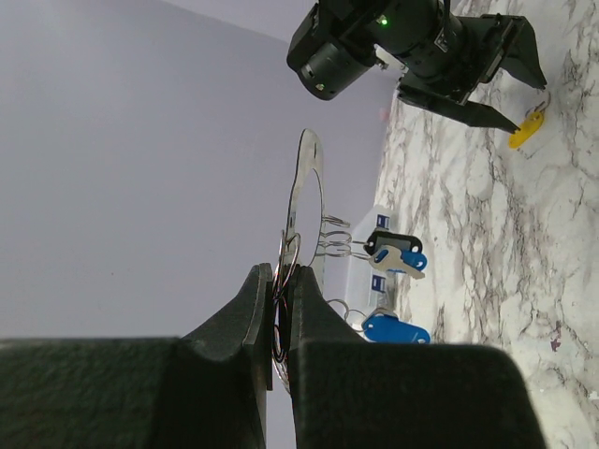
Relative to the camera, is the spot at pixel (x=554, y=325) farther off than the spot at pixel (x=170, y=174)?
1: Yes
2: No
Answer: 2
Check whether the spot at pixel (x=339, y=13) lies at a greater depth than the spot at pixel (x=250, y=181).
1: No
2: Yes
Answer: 1
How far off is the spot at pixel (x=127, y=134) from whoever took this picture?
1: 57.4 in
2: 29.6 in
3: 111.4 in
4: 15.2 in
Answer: 2
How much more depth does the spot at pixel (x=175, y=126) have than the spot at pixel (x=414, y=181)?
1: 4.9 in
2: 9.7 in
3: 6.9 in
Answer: 1
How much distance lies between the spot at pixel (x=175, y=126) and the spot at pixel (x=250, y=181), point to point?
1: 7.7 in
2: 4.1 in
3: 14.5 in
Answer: 1
